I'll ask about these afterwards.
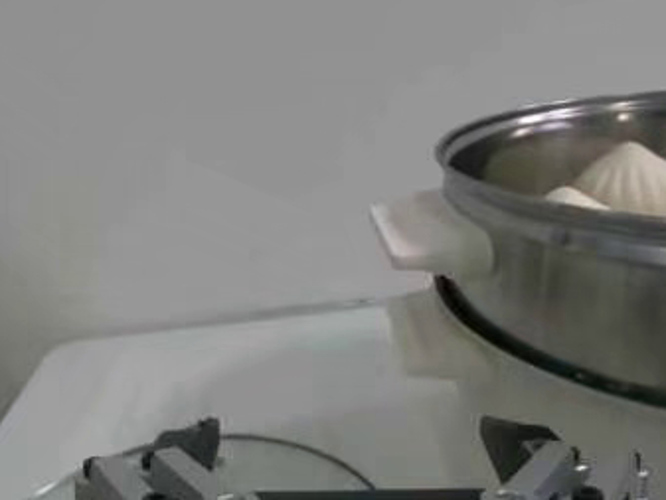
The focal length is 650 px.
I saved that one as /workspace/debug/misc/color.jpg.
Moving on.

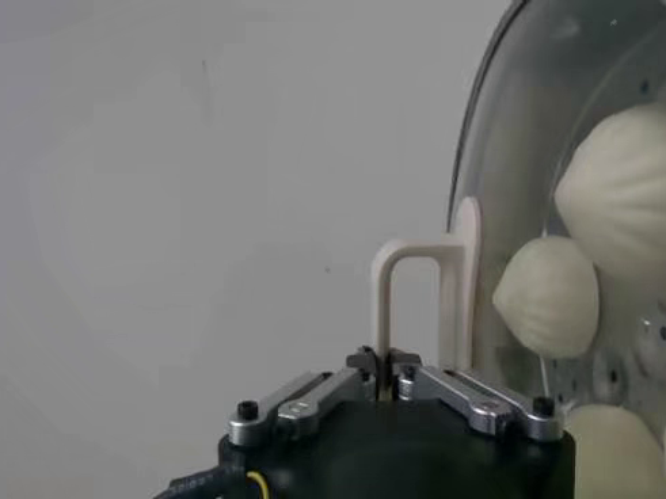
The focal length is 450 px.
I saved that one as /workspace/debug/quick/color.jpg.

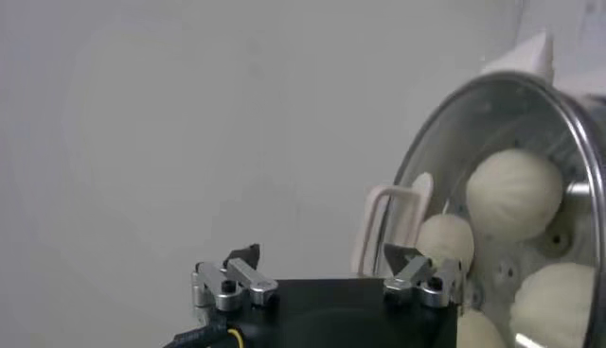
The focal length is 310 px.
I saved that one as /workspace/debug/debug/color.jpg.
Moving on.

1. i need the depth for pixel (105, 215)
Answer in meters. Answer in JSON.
{"result_m": 0.543}
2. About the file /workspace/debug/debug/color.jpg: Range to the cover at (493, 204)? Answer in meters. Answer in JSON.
{"result_m": 0.243}
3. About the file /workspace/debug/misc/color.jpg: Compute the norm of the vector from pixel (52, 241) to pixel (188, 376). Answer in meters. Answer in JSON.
{"result_m": 0.208}
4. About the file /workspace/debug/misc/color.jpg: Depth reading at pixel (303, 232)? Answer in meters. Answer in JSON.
{"result_m": 0.664}
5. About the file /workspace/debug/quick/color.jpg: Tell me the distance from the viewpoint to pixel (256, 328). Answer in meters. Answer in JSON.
{"result_m": 0.530}
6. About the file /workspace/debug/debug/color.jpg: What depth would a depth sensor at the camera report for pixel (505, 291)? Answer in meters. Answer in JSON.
{"result_m": 0.265}
